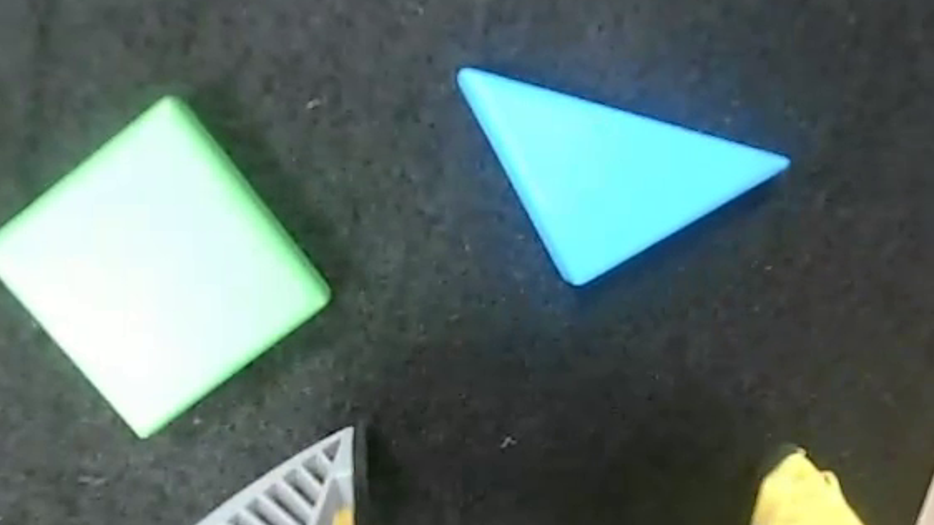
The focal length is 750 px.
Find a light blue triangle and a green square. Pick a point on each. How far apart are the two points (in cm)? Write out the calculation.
Light blue triangle: at (610, 181), depth ≈ 10.5 cm
Green square: at (155, 264), depth ≈ 10.6 cm
Offset across the image ≈ 6.5 cm
Depth offset = 10.6 − 10.5 = 0.1 cm
Straight-line distance = √(offset across the image² + depth offset²) = √(6.5² + 0.1²) = 6.5 cm
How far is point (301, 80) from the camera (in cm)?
11.0
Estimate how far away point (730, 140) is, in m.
0.11
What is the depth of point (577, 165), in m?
0.10
